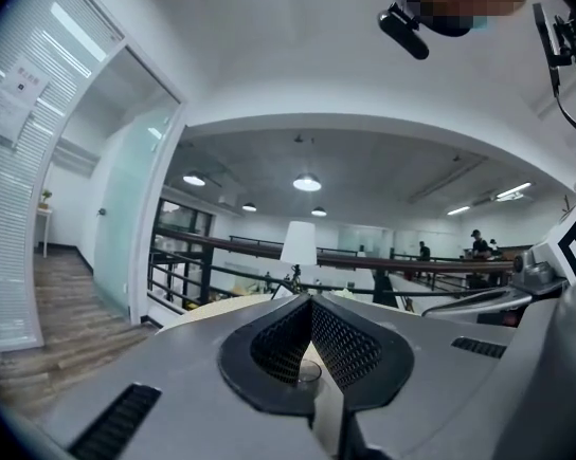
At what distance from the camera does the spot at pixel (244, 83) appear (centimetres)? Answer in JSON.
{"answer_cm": 130}
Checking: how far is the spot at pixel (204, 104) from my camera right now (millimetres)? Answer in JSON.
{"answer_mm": 1327}
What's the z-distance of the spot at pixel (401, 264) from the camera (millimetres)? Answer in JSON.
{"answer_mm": 931}
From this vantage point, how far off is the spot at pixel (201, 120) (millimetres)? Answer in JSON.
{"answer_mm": 1317}
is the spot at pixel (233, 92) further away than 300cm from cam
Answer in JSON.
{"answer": false}
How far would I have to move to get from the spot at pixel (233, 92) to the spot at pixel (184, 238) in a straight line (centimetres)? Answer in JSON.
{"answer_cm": 153}
